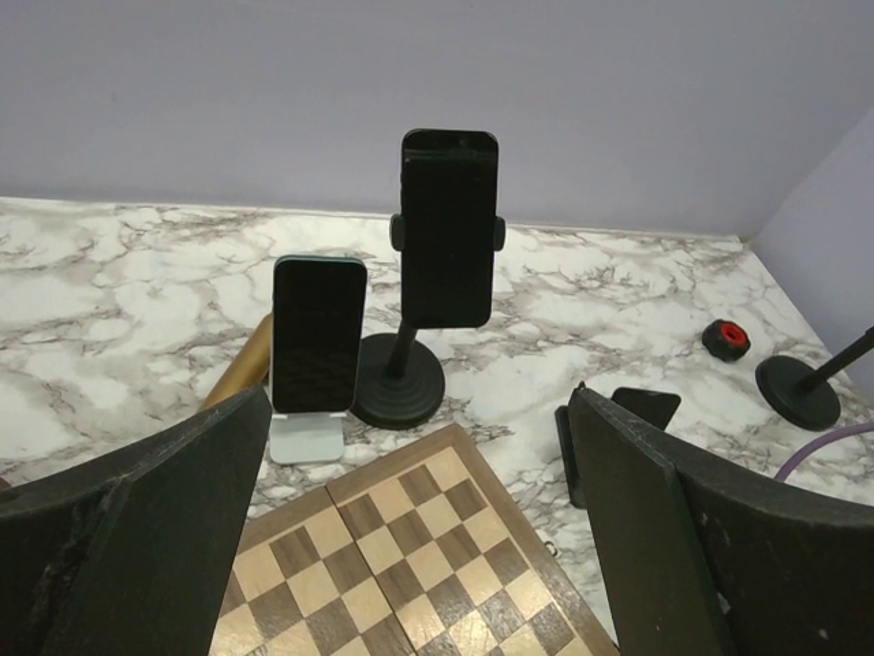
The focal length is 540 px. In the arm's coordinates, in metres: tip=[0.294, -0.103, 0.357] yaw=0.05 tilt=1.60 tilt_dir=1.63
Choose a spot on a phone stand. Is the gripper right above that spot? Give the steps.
Phone stand: at (402, 381)
Going straight down, the gripper lands at: (315, 651)
Error right in the picture ≈ 0.049 m
Error up in the picture ≈ 0.241 m
Picture right, in the arm's axes = (cos(yaw), sin(yaw)) = (cos(0.05), sin(0.05)) = (0.999, 0.050)
Picture up, in the arm's axes = (-sin(yaw), cos(yaw)) = (-0.050, 0.999)
Move = error right × picture right + error up × picture up = 0.049 × (0.999, 0.050) + 0.241 × (-0.050, 0.999) = (0.037, 0.243) m
Target = tip + move = (0.294, -0.103) + (0.037, 0.243) = (0.331, 0.140) m
Distance to move = √(0.037² + 0.243²) = 0.246 m
Lined up (within 0.02 m)? 0.246 ≥ 0.02, so no
